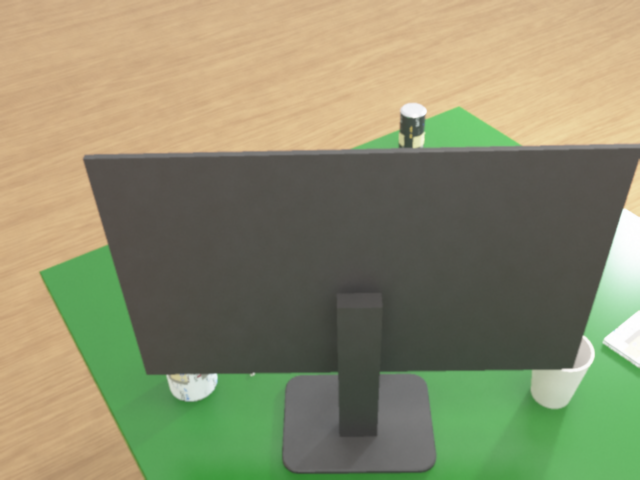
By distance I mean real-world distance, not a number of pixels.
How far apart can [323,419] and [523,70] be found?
9.081 ft

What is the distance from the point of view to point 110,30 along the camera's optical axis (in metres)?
3.894

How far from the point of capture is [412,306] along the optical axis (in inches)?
35.45

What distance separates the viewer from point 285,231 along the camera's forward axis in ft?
2.693

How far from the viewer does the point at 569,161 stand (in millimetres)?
755

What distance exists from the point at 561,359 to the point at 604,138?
7.389 ft

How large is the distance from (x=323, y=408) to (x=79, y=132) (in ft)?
7.887

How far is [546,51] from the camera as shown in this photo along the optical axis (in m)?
3.566

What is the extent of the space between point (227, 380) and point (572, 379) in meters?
0.520

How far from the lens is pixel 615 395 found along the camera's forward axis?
43.12 inches

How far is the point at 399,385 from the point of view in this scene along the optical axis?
43.65 inches

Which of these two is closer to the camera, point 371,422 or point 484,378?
point 371,422

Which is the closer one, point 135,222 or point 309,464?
point 135,222

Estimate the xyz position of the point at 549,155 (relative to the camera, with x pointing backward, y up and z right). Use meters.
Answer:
(-0.750, 0.088, 0.240)

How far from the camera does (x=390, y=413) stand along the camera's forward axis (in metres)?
1.070

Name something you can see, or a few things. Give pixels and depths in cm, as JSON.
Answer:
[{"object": "can", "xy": [412, 126], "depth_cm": 148.6}]

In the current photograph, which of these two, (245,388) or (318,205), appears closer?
(318,205)

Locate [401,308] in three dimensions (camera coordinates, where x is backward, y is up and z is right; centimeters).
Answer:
(-90.3, -8.6, 10.3)
